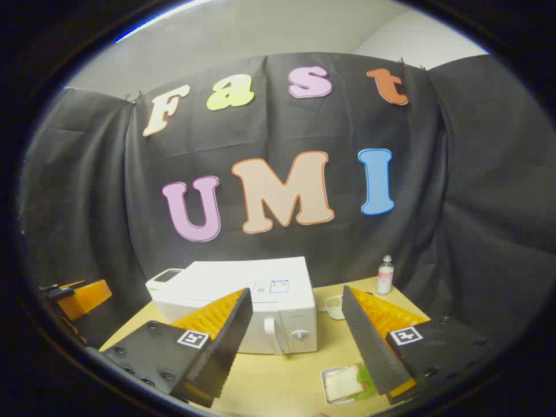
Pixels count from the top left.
the surface at 237,245 distance from viewpoint = 750 mm
microwave oven visible = yes
depth of the surface at 252,284 = 450 mm
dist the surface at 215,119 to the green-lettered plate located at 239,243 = not in view
